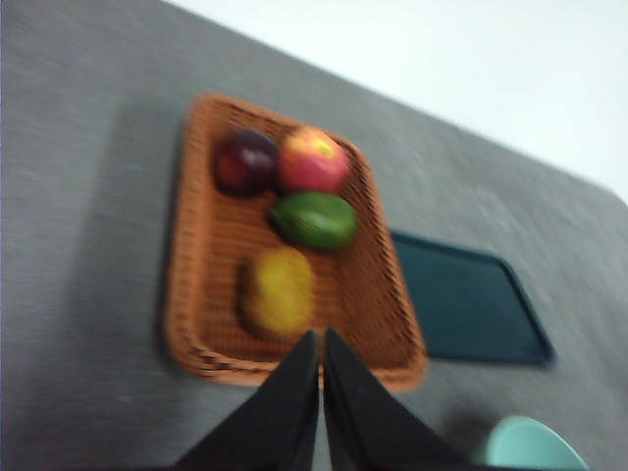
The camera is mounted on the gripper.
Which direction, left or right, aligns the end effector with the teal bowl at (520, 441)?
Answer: right
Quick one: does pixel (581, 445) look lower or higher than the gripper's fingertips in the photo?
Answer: lower
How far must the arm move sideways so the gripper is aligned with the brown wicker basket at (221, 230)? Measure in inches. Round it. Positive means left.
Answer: 4
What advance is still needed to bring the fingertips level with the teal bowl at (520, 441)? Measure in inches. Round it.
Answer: 8
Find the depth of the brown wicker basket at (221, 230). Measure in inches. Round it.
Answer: 16
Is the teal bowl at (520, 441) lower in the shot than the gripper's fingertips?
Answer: yes
